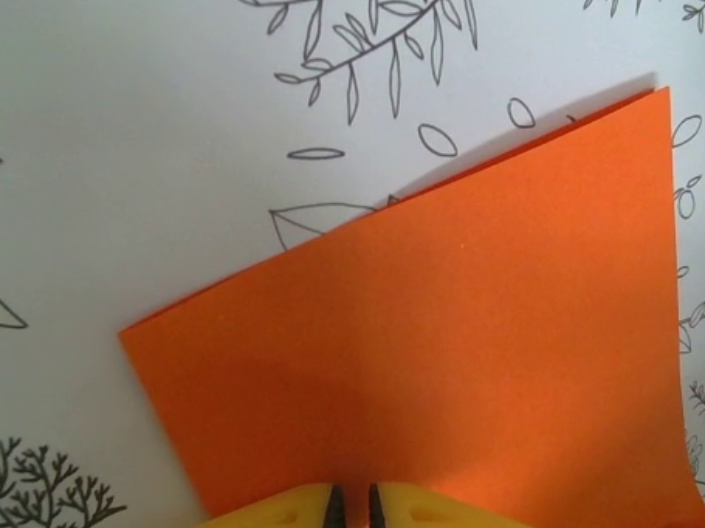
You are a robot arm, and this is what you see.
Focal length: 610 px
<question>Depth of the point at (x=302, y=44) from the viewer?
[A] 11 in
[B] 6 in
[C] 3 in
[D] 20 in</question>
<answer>[C] 3 in</answer>
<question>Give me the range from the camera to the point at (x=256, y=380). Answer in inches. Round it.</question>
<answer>3 in</answer>
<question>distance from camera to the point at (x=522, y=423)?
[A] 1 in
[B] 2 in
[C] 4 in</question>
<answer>[C] 4 in</answer>
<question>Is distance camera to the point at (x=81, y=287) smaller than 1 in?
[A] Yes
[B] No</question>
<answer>[B] No</answer>
